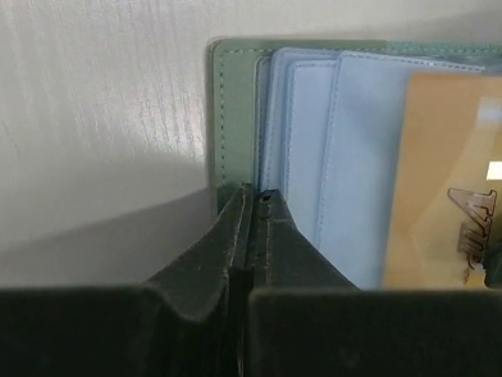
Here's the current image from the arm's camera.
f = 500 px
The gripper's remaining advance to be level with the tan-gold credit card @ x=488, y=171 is 9 millimeters.
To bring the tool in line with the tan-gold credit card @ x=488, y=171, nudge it right.
